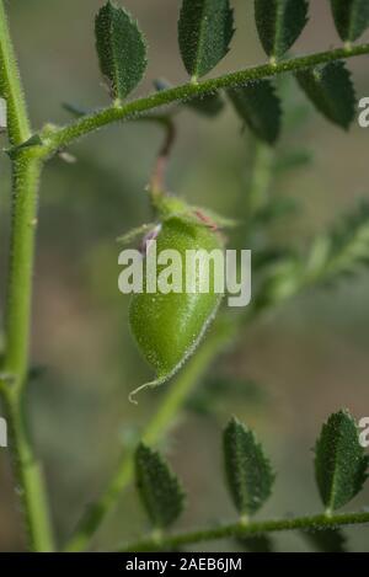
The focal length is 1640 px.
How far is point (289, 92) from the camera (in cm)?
25.8
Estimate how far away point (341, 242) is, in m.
0.26
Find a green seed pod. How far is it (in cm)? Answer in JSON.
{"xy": [174, 309], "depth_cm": 19.7}
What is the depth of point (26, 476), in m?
0.21
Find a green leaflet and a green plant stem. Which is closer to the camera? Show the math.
Green leaflet: pixel (246, 469), depth: about 20.7 cm
Green plant stem: pixel (154, 428), depth: about 24.1 cm
Comparison: 20.7 < 24.1
Closer: green leaflet
